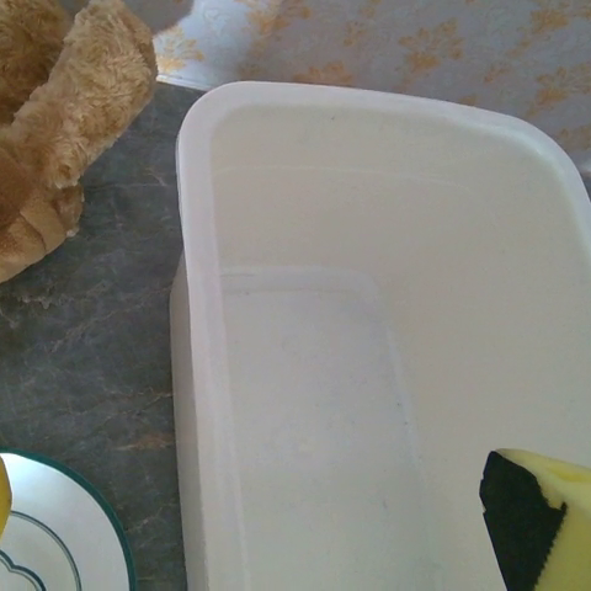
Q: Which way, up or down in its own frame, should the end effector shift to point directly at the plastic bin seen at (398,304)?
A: Down.
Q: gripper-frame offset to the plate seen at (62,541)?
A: Left: 108 mm; down: 189 mm; forward: 127 mm.
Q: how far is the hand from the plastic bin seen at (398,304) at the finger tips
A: 334 mm.
